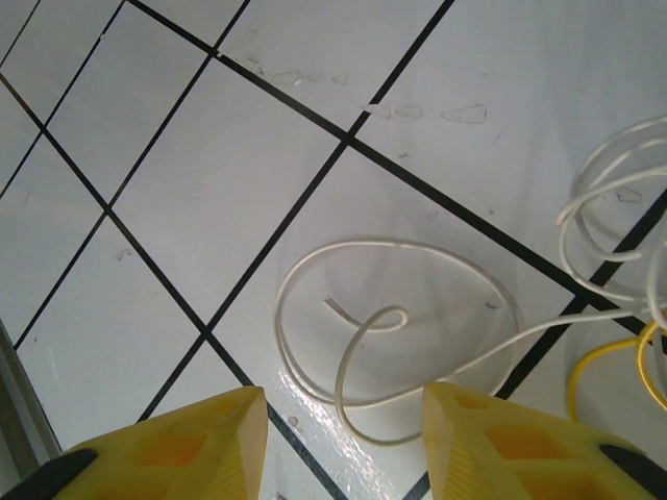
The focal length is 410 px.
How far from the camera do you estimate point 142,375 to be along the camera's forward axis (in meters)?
0.186

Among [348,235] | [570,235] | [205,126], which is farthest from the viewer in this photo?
[205,126]

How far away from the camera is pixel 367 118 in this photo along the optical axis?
0.162 meters

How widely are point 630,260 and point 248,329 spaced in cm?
13.2

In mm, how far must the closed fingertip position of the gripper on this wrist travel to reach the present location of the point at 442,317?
55

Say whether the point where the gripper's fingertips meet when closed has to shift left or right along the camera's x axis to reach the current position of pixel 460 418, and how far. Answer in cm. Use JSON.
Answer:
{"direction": "right", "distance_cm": 2.0}

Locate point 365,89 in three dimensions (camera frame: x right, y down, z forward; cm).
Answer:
(1.3, -6.7, 16.5)

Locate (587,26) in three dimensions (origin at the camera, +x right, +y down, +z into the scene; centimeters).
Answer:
(8.3, -7.4, 13.3)

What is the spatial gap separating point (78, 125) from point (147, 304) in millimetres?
136

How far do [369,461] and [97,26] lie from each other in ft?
0.985

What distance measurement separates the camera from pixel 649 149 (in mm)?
119

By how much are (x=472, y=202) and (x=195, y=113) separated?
0.145 metres

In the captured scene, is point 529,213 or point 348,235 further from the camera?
point 348,235

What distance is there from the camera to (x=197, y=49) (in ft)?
0.706

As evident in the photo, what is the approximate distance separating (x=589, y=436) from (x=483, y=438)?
0.054 feet

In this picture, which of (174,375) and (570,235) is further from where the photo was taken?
(174,375)

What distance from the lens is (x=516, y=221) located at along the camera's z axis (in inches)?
5.14

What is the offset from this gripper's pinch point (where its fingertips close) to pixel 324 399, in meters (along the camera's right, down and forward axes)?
(-0.005, 0.017, 0.053)

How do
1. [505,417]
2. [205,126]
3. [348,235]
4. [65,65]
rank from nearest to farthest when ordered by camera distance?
[505,417] < [348,235] < [205,126] < [65,65]

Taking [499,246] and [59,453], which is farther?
[59,453]

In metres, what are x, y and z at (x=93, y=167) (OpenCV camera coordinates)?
(-0.138, -0.050, 0.235)

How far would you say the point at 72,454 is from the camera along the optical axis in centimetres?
6.4

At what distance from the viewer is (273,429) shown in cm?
15.2

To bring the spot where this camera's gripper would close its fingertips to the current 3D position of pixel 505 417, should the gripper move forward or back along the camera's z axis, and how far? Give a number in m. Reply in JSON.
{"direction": "back", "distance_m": 0.021}

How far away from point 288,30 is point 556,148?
0.130 metres

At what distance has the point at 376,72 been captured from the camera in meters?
0.164

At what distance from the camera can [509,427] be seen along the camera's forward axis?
7.0cm
